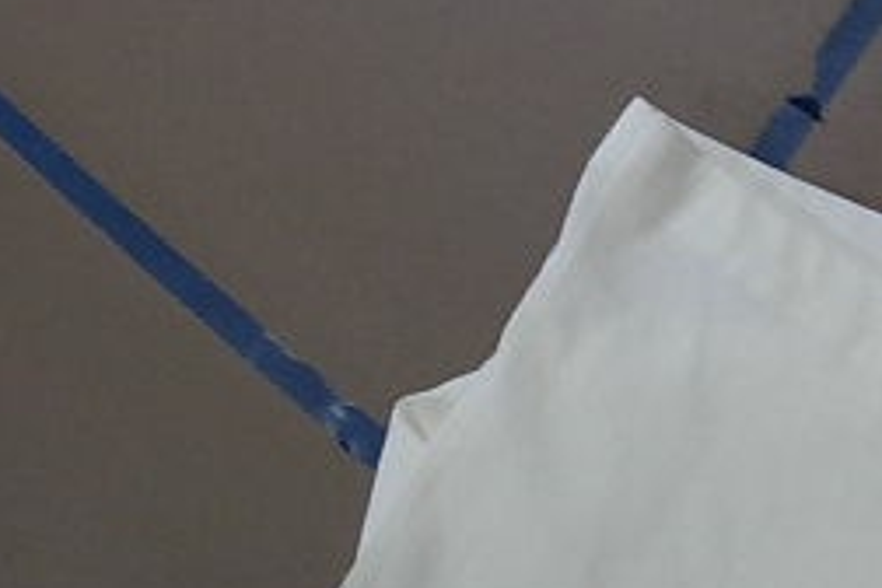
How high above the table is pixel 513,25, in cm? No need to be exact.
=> about 0 cm
